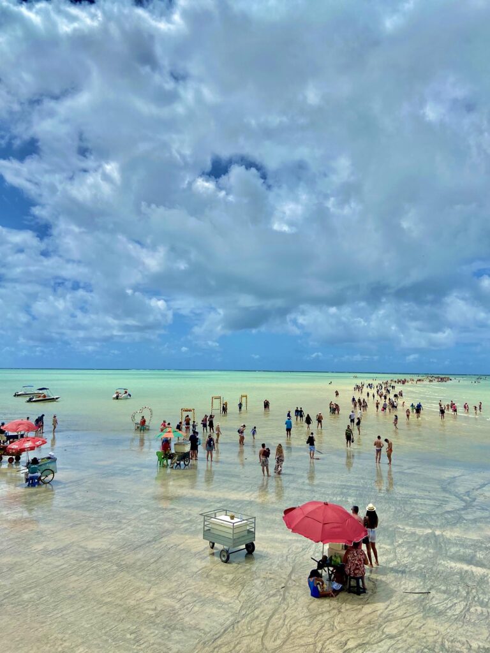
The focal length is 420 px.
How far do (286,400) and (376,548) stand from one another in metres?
51.8

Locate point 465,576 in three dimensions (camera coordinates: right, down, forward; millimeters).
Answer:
(5131, 5814, 9742)

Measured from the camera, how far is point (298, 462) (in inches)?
852

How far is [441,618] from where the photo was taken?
8.13m

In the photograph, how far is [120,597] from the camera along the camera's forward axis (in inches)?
338

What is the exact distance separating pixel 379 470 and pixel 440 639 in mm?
12982

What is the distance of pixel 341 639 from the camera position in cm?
740

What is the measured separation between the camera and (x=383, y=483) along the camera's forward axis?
17578 mm

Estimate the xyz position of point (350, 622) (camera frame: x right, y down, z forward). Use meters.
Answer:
(2.00, 5.61, 7.93)

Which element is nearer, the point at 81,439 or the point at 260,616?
the point at 260,616

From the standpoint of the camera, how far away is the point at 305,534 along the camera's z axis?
28.5 ft

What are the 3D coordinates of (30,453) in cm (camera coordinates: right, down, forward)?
(-1211, 718, 2361)

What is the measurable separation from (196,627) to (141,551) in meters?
3.55

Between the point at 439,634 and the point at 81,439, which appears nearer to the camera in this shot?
the point at 439,634

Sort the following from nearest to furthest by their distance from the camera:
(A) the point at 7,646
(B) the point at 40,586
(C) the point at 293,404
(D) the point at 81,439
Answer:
(A) the point at 7,646 → (B) the point at 40,586 → (D) the point at 81,439 → (C) the point at 293,404

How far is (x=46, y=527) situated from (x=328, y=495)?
9571mm

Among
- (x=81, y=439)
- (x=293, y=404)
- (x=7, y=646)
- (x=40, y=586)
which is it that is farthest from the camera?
(x=293, y=404)

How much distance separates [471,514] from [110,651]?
39.5ft

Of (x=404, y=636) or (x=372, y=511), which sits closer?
(x=404, y=636)

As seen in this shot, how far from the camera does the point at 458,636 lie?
7625 millimetres

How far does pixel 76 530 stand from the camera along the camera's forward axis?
12.1m

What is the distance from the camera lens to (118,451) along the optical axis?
2400cm

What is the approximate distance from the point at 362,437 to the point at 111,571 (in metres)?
23.9
